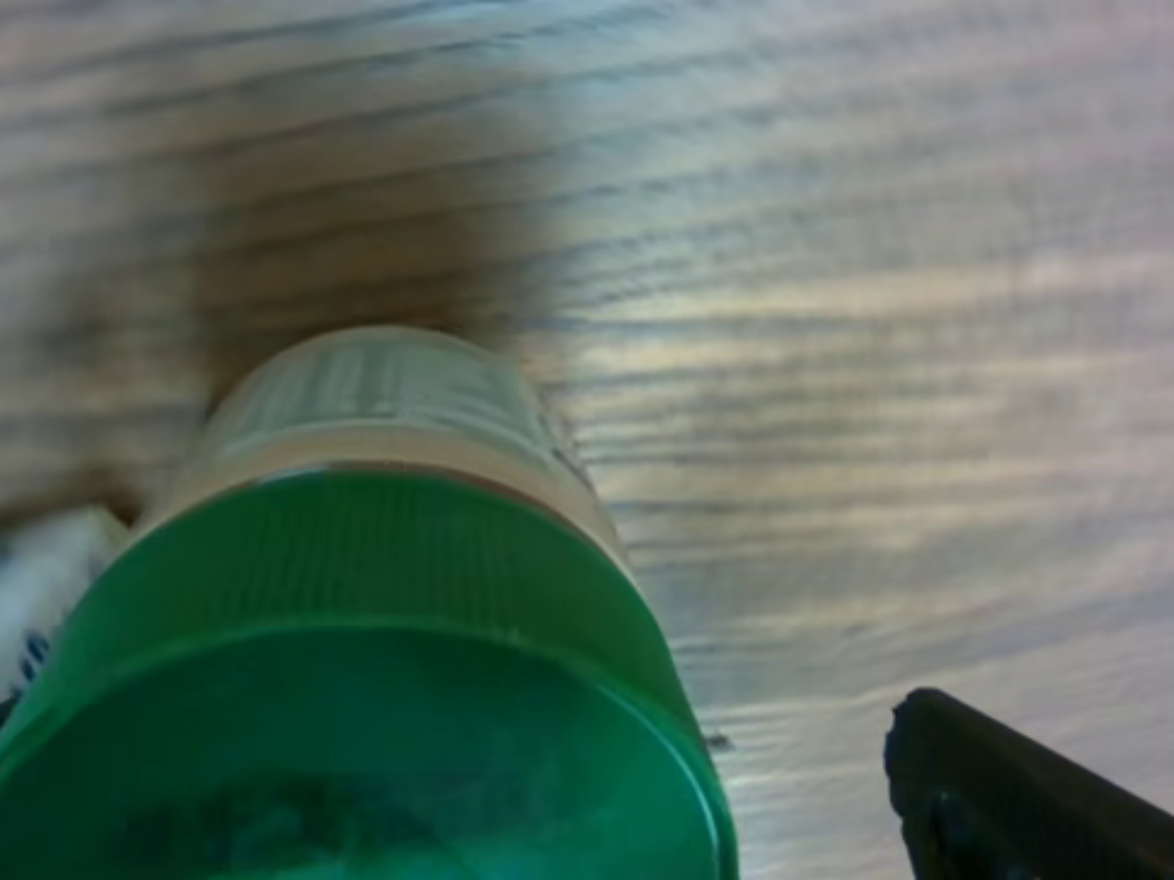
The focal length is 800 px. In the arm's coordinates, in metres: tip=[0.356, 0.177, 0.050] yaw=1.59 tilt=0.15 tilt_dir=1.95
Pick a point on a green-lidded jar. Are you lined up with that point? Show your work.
Green-lidded jar: pixel (358, 688)
Spot straight below the gripper: (469, 515)
Offset right in the picture ~ -0.014 m
Offset up in the picture ~ 0.027 m, after correcting for the viewing angle (in raw pixels, the point is below the landing spot)
Picture right, in the arm's axes = (cos(yaw), sin(yaw)) = (cos(1.59), sin(1.59)) = (-0.019, 1.000)
Picture up, in the arm's axes = (-sin(yaw), cos(yaw)) = (-1.000, -0.019)
Move = offset right * picture right + offset up * picture up = -0.014 * (-0.019, 1.000) + 0.027 * (-1.000, -0.019) = (-0.027, -0.015) m
New position = tip + move = (0.356, 0.177) + (-0.027, -0.015) = (0.329, 0.162) m
Length of the move = sqrt((-0.027)**2 + (-0.015)**2) = 0.031 m
Lined up (within 0.02 m)? 0.031 >= 0.02, so no
